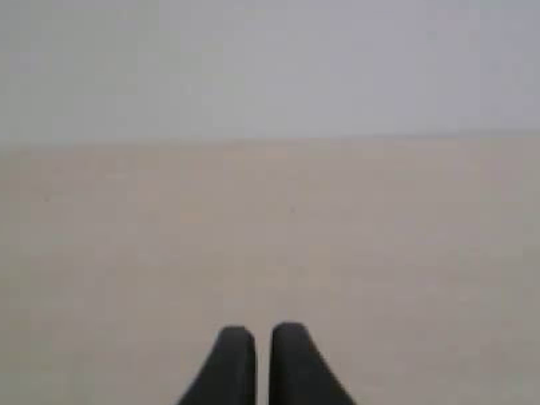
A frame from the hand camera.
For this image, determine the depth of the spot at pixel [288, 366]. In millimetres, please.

98 mm

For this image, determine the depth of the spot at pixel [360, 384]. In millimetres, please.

383 mm

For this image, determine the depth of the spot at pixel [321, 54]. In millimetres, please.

645 mm

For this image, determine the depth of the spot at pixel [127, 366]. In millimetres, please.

405 mm

